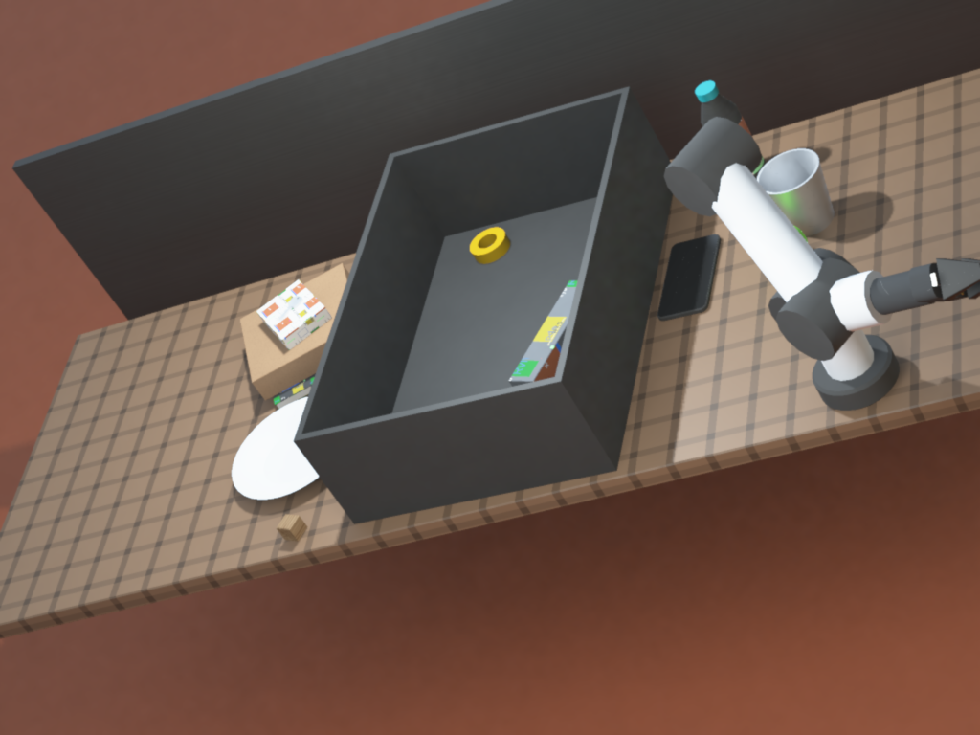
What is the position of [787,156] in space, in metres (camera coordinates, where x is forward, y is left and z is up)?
(3.212, -0.406, 0.288)

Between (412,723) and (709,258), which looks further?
(412,723)

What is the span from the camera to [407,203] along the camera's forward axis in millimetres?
3533

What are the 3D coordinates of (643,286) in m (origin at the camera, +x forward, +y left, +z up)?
(3.255, -0.213, 0.112)

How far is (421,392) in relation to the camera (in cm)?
336.0

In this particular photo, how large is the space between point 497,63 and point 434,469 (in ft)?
2.566

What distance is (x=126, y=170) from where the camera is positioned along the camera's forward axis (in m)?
3.864

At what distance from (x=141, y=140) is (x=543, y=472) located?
43.24 inches

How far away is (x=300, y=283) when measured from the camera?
3.570 meters

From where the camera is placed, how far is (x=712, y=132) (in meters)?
2.775

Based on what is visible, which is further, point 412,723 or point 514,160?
point 412,723

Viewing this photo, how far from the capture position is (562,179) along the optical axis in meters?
3.495

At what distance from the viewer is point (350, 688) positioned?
3.918 metres

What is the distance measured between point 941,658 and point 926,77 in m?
0.860

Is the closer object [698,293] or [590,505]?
[698,293]

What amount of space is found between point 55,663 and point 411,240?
1.303 m

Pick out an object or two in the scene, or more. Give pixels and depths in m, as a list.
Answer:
- cube (292, 527): 3.239 m

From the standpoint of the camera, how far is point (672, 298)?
3.238 meters
